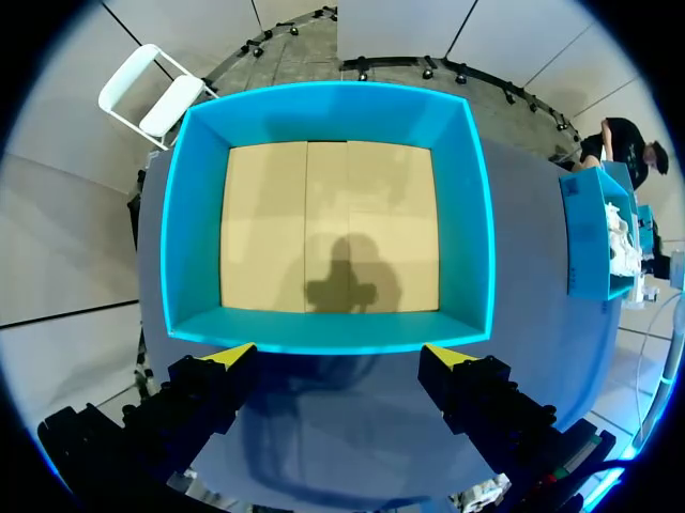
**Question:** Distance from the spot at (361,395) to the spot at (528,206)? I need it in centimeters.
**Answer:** 50.2 cm

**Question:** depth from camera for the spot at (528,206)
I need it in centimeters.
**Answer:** 34.6 cm

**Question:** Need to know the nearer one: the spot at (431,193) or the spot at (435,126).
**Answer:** the spot at (435,126)

